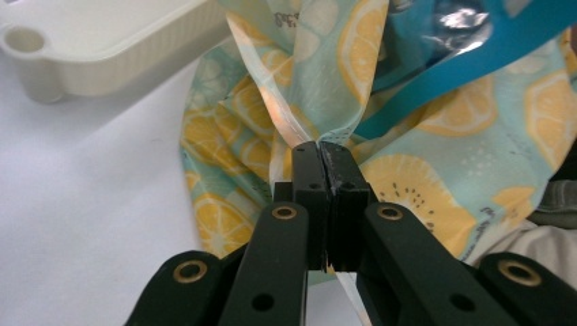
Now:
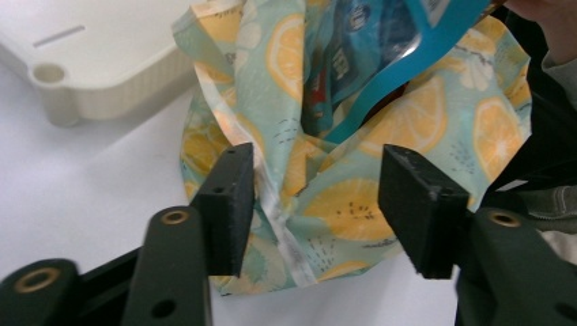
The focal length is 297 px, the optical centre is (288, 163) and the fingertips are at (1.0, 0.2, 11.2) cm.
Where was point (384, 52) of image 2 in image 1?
[438, 42]
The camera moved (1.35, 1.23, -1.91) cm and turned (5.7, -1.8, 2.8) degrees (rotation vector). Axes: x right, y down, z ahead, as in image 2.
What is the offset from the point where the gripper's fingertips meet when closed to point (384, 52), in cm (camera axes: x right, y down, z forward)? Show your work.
Match in image 1: (438, 42)
Lens distortion: small
Without the rotation = (438, 42) rotated by (-5.7, 1.8, -2.8) degrees = (439, 66)
Parallax in x = 439 - 384 = 55 px
Pixels from centre = 439 - 288 = 151 px
Depth = (focal length × move right - pixels from centre × move ahead) / parallax = (297 × 1.35 - 151 × (-1.91)) / 55 = (400.95 - (-288.41)) / 55 = 689.36 / 55 = 12.5 cm
Right of the camera = (x - centre x) × depth / focal length = (384 - 288) × 12.5 / 297 = 4.0 cm
Down from the camera = (y - centre y) × depth / focal length = (52 - 163) × 12.5 / 297 = -4.7 cm
Offset = (right, down, depth) - fingertips = (4.0, -4.7, 12.5) - (1.0, 0.2, 11.2) = (3.0, -4.9, 1.3) cm
If I closed now, would that point be between the fingertips? no
